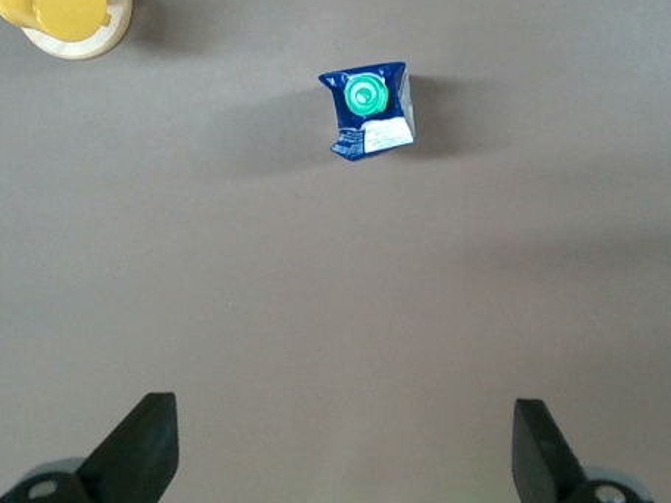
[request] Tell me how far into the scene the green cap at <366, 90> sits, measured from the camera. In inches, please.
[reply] 18in
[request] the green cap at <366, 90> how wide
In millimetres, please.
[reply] 33mm
